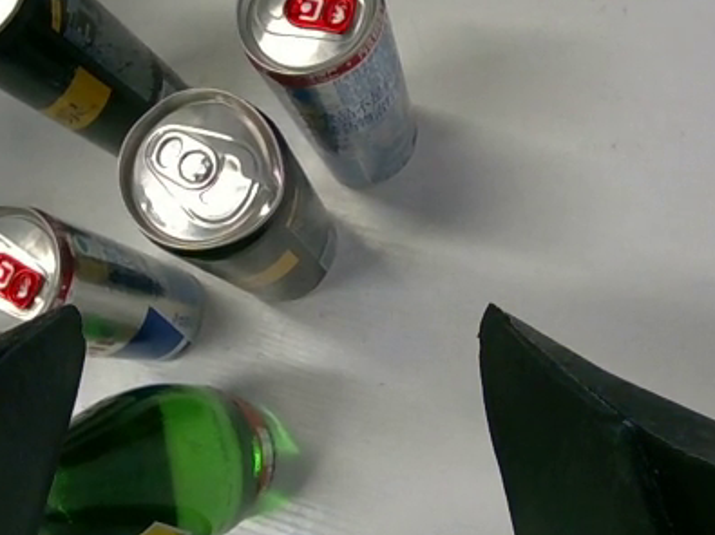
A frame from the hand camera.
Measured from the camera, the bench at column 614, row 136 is 35 cm away.
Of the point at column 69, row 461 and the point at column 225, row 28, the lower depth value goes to the point at column 69, row 461.
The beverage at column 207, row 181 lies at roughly 22 cm from the camera.
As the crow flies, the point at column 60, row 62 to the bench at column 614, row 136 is 25 cm.
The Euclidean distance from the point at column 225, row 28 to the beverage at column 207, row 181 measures 21 cm.
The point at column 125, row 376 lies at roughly 37 cm from the camera.
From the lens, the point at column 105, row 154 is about 39 cm away.
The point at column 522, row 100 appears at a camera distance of 36 cm.
